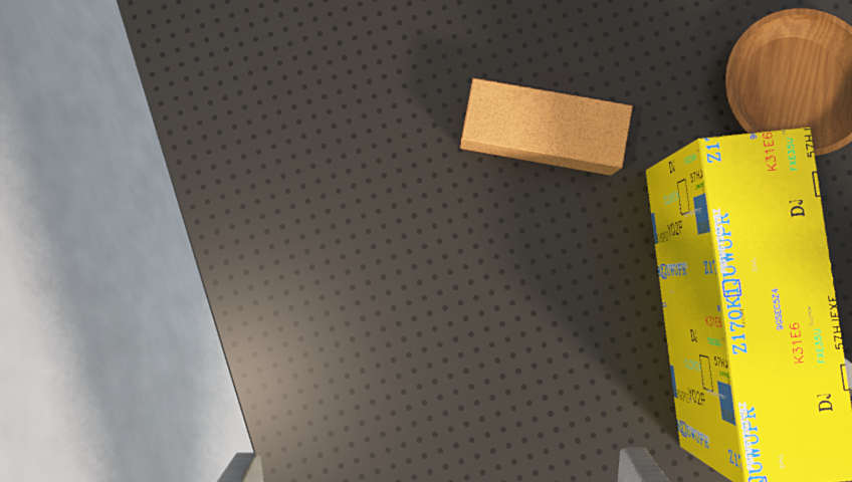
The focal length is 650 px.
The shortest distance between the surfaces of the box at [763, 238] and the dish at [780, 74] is 14mm.
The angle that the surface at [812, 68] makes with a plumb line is 90 deg.
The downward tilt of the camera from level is 85 deg.
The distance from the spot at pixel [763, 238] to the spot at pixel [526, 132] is 151mm.
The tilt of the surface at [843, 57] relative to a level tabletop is 35 deg.
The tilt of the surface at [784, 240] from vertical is 90 deg.
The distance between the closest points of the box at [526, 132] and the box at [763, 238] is 22mm.
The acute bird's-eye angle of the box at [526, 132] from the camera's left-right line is 11 deg.
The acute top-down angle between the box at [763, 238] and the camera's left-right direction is 84 deg.
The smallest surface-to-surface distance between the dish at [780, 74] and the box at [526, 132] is 66mm.
